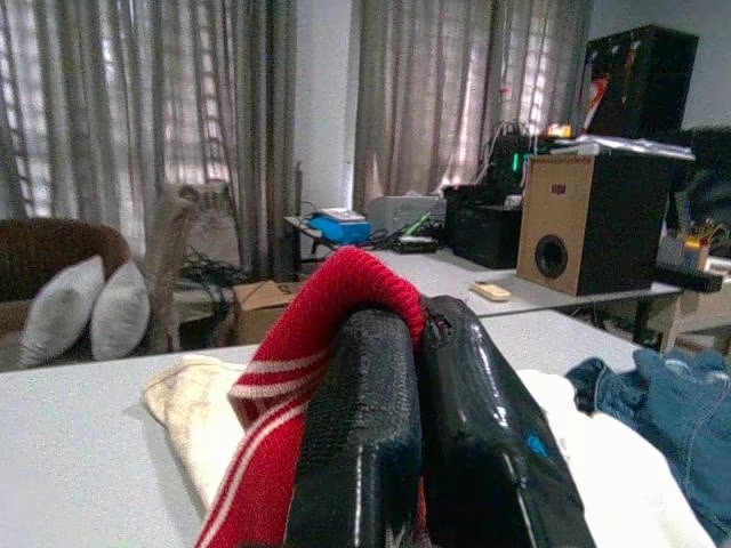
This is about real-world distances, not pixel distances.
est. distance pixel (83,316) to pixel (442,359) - 147.1 centimeters
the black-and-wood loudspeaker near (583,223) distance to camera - 105.5 centimeters
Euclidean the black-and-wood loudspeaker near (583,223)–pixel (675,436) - 65.8 centimeters
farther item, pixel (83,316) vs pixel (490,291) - pixel (83,316)
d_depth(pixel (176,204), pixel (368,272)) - 133.7 centimeters
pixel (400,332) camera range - 7.8 centimeters
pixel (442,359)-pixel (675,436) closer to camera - pixel (442,359)
